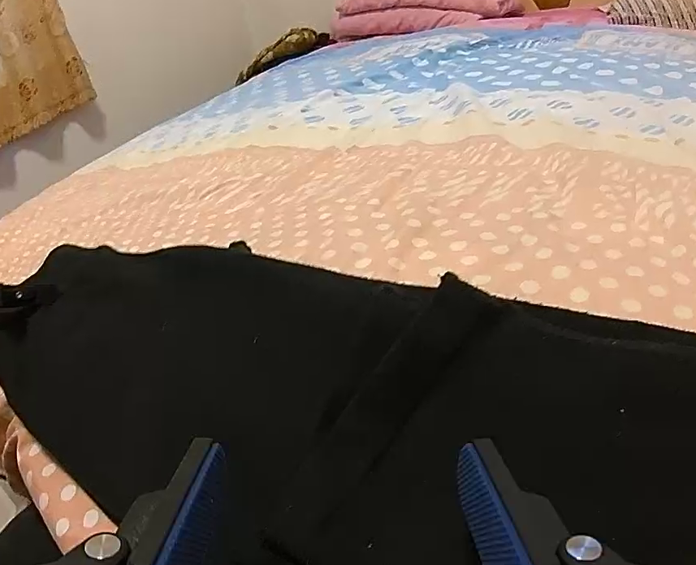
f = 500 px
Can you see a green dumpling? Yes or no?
no
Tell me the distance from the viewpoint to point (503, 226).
27.5 cm
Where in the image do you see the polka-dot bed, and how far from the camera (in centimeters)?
(496, 198), 31.2 cm
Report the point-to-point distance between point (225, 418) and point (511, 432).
11.0 cm
